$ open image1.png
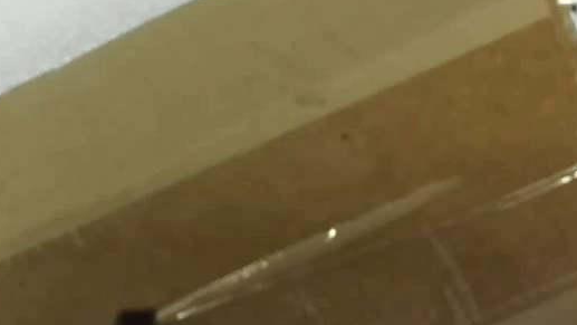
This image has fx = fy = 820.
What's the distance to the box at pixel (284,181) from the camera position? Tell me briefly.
Close to 16.0 cm.
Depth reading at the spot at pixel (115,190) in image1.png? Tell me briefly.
Around 16.1 cm.
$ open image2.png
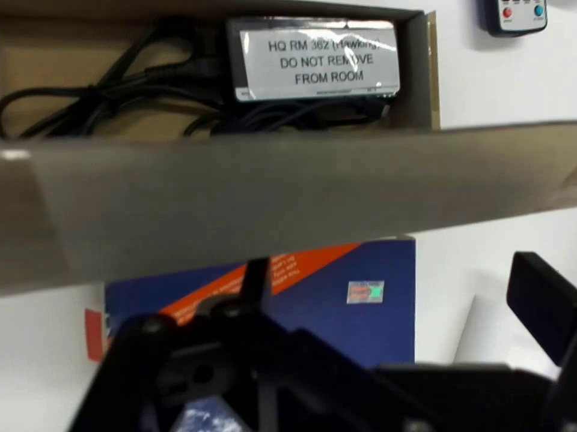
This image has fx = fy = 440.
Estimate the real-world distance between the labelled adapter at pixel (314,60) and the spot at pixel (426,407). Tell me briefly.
About 20.9 cm.
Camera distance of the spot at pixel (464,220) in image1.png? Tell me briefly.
Roughly 15.9 cm from the viewpoint.
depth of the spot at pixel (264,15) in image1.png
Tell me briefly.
Approximately 17.2 cm.
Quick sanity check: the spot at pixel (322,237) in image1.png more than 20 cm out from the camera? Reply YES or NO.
NO.
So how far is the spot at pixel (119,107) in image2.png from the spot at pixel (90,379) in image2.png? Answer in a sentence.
I get 15.2 cm.
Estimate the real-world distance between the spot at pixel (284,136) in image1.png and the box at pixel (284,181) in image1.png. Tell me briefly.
Best guess: 0.9 cm.
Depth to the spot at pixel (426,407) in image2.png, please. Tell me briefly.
About 8.1 cm.
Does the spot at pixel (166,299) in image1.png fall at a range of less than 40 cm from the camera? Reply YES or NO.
YES.
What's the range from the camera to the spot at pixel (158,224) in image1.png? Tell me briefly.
Close to 15.9 cm.
